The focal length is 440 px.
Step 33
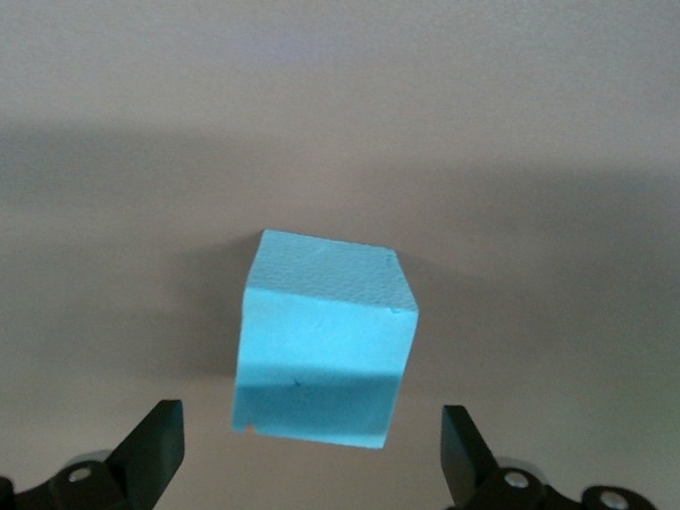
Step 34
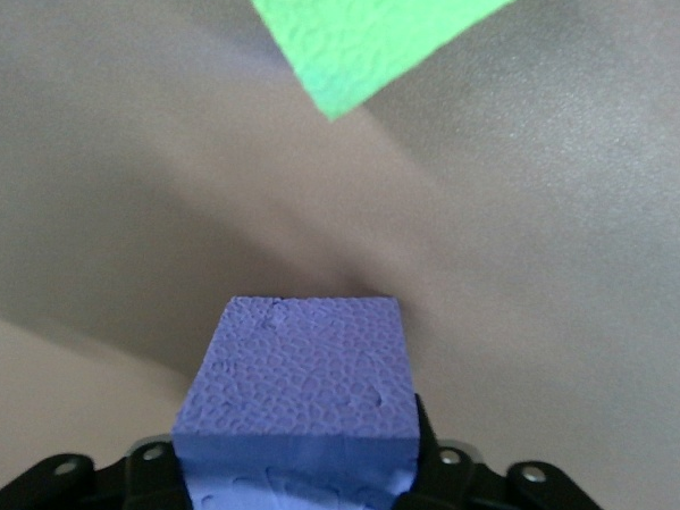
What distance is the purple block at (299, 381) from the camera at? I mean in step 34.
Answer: 0.117 m
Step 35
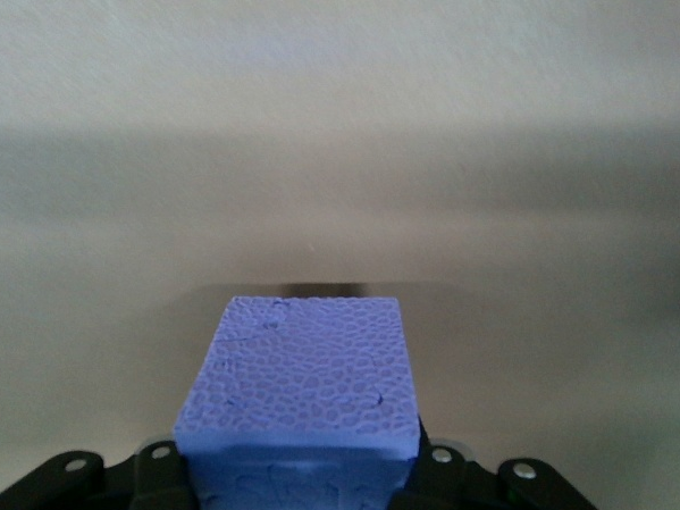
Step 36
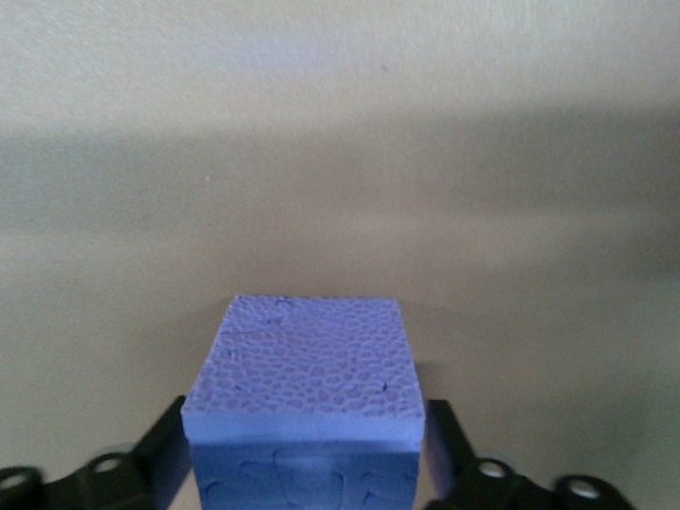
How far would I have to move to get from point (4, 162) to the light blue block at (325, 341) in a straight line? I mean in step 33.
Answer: 0.148 m
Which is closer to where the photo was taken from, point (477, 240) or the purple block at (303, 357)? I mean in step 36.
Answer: The purple block at (303, 357)
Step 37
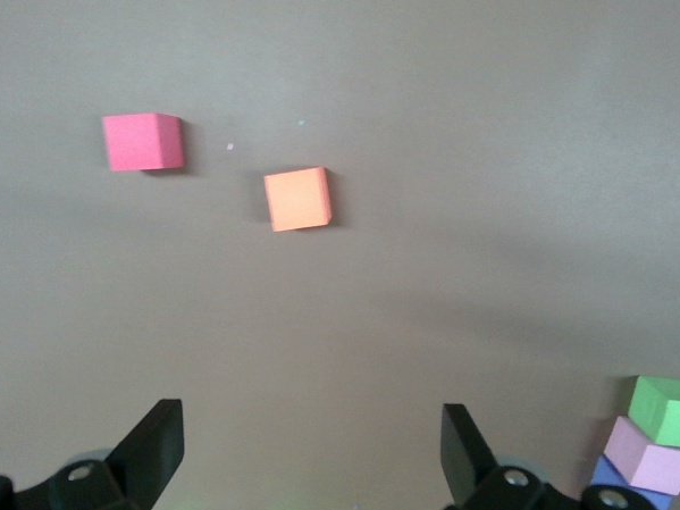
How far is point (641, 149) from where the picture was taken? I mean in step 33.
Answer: 0.179 m
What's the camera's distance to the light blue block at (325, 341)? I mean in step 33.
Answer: 0.142 m
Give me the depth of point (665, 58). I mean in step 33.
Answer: 0.166 m
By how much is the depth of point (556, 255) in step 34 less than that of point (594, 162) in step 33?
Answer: 0.036 m
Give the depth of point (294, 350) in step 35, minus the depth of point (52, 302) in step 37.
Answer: -0.470 m
